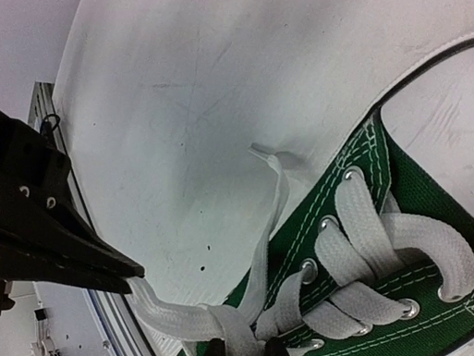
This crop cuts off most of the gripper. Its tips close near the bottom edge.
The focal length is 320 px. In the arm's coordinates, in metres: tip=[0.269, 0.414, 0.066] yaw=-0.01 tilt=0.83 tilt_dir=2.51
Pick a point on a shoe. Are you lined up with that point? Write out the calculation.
Shoe: pixel (414, 247)
Spot straight below the gripper: (253, 347)
Error right in the picture ~ 0.043 m
Error up in the picture ~ 0.035 m
Picture right, in the arm's axes = (cos(yaw), sin(yaw)) = (cos(-0.01), sin(-0.01)) = (1.000, -0.010)
Picture up, in the arm's axes = (-sin(yaw), cos(yaw)) = (0.010, 1.000)
Move = error right * picture right + error up * picture up = 0.043 * (1.000, -0.010) + 0.035 * (0.010, 1.000) = (0.043, 0.035) m
Target = tip + move = (0.269, 0.414) + (0.043, 0.035) = (0.312, 0.449) m
Length of the move = sqrt(0.043**2 + 0.035**2) = 0.055 m
Lined up (within 0.02 m)? 0.055 >= 0.02, so no
